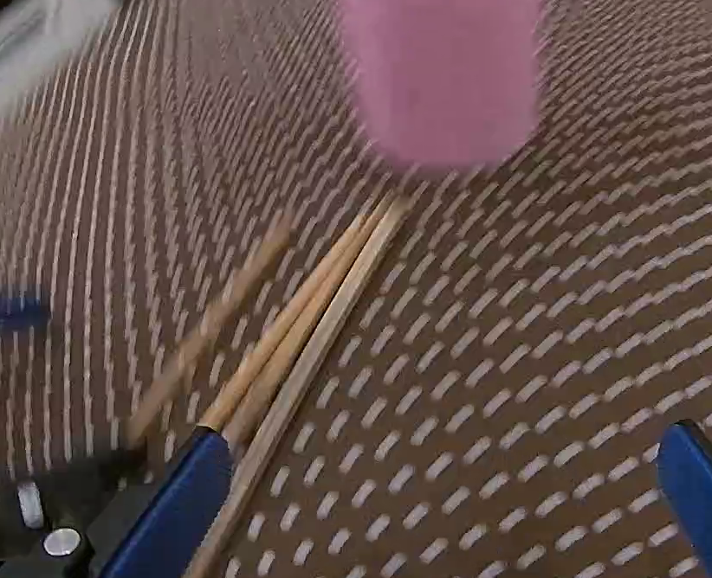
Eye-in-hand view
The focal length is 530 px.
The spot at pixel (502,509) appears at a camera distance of 13.7 cm.
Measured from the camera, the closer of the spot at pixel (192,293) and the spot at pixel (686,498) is the spot at pixel (686,498).
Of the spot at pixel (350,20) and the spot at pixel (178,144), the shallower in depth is the spot at pixel (350,20).
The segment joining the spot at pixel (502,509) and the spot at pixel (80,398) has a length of 16.4 cm.
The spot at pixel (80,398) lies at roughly 19.4 cm from the camera.
